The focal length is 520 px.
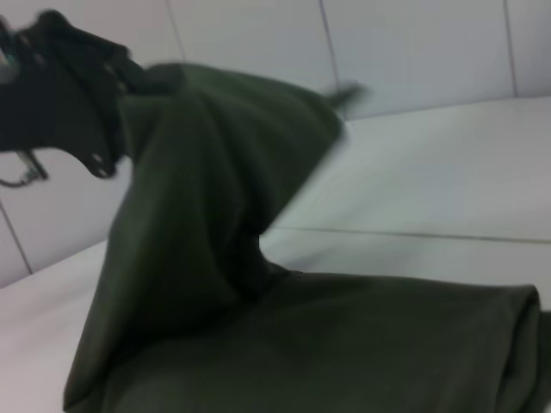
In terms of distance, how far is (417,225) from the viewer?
54.2 cm

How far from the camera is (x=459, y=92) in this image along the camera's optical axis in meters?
1.071

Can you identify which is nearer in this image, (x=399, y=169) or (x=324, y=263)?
(x=324, y=263)

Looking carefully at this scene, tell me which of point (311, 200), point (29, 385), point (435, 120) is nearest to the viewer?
point (29, 385)

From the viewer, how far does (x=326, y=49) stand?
123.0 centimetres

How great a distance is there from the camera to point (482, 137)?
80.9 centimetres

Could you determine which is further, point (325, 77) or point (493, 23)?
point (325, 77)

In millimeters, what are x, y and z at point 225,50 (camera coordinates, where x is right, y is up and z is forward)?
(-107, 310, 1031)

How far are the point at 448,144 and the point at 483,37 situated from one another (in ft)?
1.014

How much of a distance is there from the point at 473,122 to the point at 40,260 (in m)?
0.744

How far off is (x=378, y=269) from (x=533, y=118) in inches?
20.30

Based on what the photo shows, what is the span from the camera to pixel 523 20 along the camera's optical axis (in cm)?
93.7

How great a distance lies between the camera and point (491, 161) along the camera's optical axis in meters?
0.683

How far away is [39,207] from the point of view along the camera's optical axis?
31.37 inches

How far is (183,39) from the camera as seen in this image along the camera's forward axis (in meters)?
0.962

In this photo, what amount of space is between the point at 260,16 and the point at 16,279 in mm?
683

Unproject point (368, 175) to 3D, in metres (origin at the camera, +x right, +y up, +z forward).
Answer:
(0.132, 0.049, 0.780)

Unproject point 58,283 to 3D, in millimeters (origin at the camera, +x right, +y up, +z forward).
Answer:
(-294, -101, 698)

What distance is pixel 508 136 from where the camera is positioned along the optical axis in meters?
0.774

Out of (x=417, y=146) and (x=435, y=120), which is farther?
(x=435, y=120)

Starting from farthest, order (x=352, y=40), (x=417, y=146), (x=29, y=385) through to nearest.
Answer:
(x=352, y=40) > (x=417, y=146) > (x=29, y=385)

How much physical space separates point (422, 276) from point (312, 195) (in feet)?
1.116

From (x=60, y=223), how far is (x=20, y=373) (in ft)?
1.261
